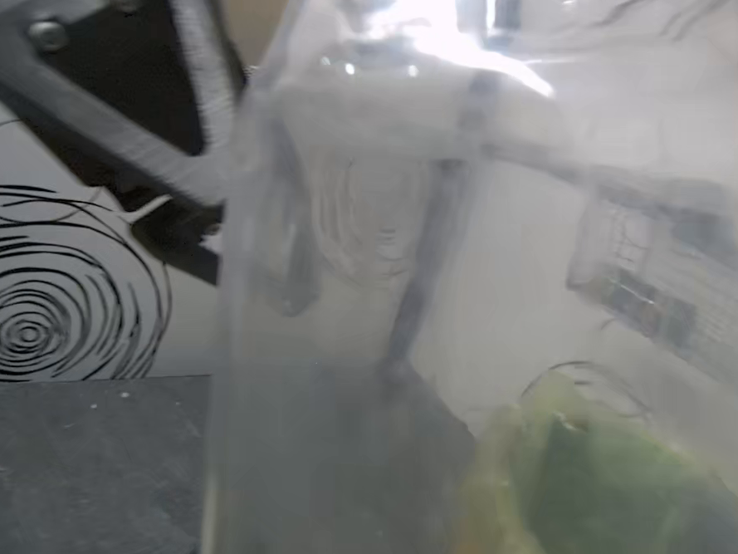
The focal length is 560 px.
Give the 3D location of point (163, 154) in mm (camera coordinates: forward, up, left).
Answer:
(156, 31, 51)

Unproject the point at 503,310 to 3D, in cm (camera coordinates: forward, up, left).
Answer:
(7.8, -0.4, -2.0)

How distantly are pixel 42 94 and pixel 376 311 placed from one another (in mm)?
124

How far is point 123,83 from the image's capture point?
0.159 m

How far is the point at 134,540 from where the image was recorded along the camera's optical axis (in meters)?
0.569

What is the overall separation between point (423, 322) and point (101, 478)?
24.91 inches

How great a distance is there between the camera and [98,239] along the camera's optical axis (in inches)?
30.44

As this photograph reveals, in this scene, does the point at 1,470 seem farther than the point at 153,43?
Yes

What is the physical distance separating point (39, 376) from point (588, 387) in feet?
2.786

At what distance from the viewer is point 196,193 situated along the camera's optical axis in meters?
0.155

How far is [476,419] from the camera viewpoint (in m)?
0.064

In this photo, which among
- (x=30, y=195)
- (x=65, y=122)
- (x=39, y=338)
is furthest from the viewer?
(x=39, y=338)

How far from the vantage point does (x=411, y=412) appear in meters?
0.064

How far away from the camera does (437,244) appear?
82 mm

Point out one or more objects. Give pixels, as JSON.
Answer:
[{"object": "slim clear jar", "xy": [500, 237]}]

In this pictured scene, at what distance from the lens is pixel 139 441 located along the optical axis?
0.682m

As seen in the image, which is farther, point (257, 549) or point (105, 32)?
point (105, 32)

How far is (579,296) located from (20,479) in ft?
2.105
